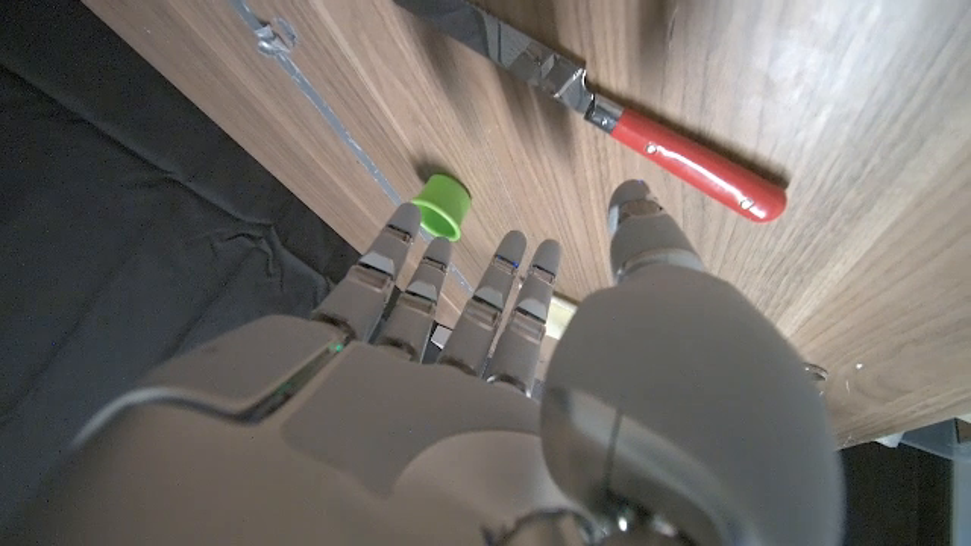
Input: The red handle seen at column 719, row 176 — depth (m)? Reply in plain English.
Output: From where the picture was taken, the red handle seen at column 719, row 176 is about 0.162 meters away.
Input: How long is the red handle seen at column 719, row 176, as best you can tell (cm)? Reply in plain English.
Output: At full length, the red handle seen at column 719, row 176 measures close to 8.8 centimeters.
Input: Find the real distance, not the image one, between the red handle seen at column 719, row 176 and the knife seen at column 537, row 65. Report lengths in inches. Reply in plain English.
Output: The straight-line distance between the red handle seen at column 719, row 176 and the knife seen at column 537, row 65 is 4.0 inches.
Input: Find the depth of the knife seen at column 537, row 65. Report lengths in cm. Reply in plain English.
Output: Seen from the camera, the knife seen at column 537, row 65 lies at a depth of 16.6 centimeters.
